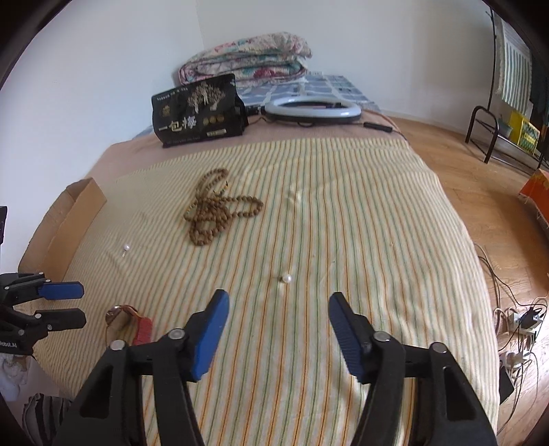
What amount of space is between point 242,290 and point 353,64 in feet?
5.571

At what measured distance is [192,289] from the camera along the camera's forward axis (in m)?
0.198

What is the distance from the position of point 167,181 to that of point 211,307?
321 mm

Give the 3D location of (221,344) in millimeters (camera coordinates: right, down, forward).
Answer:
(-46, 90, 159)

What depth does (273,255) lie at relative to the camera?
0.212 metres

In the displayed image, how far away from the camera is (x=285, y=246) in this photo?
0.713ft

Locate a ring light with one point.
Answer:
[312,109]

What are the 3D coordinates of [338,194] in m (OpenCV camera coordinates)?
(0.080, -0.057, 0.258)

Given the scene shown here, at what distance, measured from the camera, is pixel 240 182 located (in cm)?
29.5

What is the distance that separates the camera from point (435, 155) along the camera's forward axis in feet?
3.049

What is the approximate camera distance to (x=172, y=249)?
0.766 ft

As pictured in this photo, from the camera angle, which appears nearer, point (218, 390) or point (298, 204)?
point (218, 390)

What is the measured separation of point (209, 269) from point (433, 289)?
0.231 metres

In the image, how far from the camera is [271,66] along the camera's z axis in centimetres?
85.7

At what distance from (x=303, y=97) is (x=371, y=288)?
1.998 feet

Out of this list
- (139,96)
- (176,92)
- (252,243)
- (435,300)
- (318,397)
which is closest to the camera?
(318,397)

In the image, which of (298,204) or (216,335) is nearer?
(216,335)

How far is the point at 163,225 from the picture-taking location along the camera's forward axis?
26.3cm
